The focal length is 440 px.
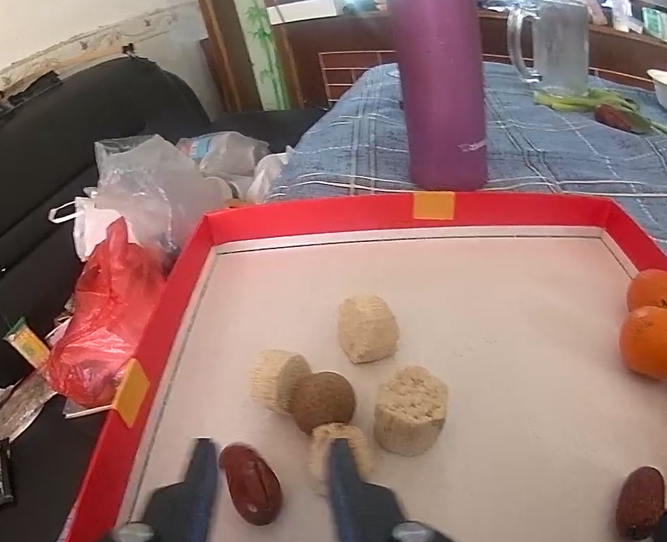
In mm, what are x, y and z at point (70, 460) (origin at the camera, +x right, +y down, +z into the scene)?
(-385, 271, 513)

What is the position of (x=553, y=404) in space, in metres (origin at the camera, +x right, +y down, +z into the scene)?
(0.090, 0.049, 0.153)

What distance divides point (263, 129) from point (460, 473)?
3.891 feet

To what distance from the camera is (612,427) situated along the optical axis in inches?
5.54

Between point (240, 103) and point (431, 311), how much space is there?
1461 millimetres

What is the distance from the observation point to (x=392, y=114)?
46.5cm

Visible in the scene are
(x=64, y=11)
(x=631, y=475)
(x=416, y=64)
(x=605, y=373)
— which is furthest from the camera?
(x=64, y=11)

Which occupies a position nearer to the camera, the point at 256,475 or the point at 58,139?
the point at 256,475

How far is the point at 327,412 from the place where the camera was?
0.454 feet

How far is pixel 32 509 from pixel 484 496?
0.631m

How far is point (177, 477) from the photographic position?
0.446 ft

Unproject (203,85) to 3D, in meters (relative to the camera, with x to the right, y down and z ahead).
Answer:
(-0.474, -0.737, 1.539)

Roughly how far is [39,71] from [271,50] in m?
0.757

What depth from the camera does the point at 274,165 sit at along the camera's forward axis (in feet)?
3.072

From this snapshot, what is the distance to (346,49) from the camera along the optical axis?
1154 mm

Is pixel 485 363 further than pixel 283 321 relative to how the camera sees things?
No

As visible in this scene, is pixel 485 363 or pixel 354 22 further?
pixel 354 22

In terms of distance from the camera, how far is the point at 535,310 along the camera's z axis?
19.8 cm

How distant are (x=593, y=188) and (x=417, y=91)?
162mm

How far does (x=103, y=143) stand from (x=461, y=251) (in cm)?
76.2

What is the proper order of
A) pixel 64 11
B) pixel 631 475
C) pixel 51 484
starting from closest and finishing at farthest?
pixel 631 475
pixel 51 484
pixel 64 11

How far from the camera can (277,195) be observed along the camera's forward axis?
0.333m

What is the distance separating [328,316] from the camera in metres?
0.204
